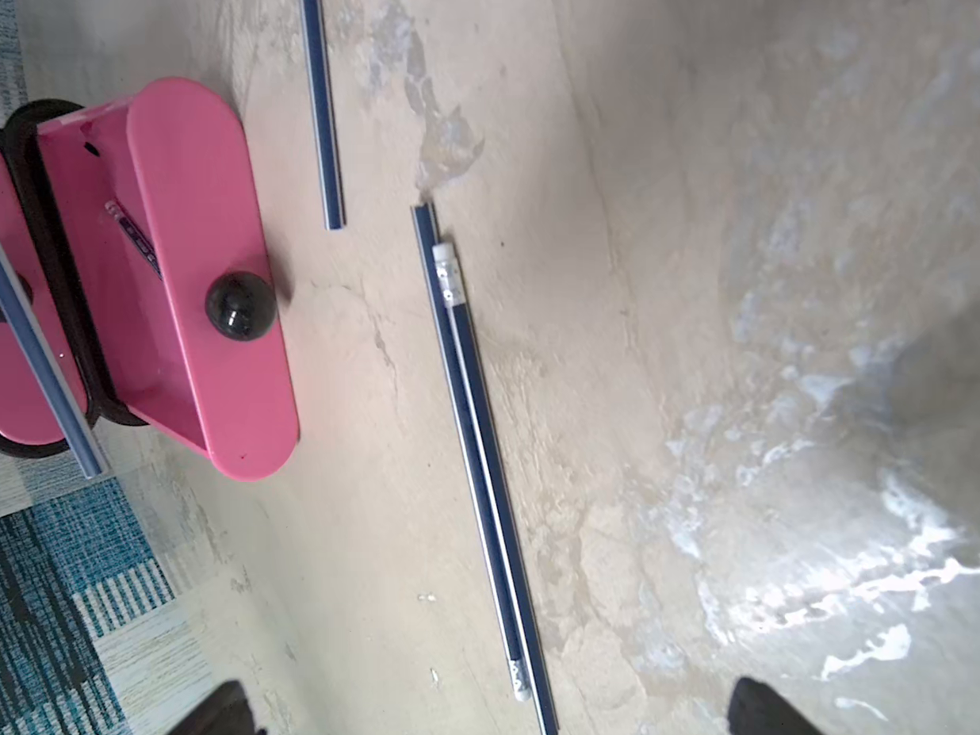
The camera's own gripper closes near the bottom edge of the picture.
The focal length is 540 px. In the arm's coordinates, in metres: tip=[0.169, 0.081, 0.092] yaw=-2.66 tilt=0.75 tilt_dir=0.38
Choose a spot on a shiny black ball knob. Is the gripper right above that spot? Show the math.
Shiny black ball knob: at (239, 301)
Where the gripper would land: (695, 518)
Gap right in the image ~ -0.207 m
Gap up in the image ~ 0.032 m
Image right, in the arm's axes = (cos(yaw), sin(yaw)) = (cos(-2.66), sin(-2.66)) = (-0.886, -0.463)
Image up, in the arm's axes = (-sin(yaw), cos(yaw)) = (0.463, -0.886)
Move = gap right * image right + gap up * image up = -0.207 * (-0.886, -0.463) + 0.032 * (0.463, -0.886) = (0.198, 0.067) m
New position = tip + move = (0.169, 0.081) + (0.198, 0.067) = (0.367, 0.148) m
Length of the move = sqrt(0.198**2 + 0.067**2) = 0.209 m
Lined up (within 0.02 m)? 0.209 >= 0.02, so no
